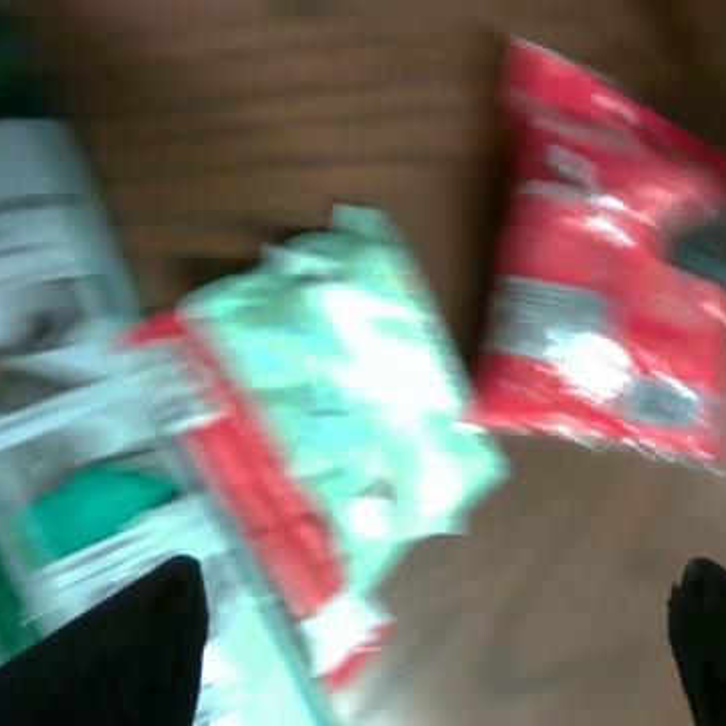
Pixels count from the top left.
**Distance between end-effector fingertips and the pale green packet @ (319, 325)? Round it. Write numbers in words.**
Sixteen centimetres

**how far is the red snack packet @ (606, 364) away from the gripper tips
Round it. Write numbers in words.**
Twenty-two centimetres

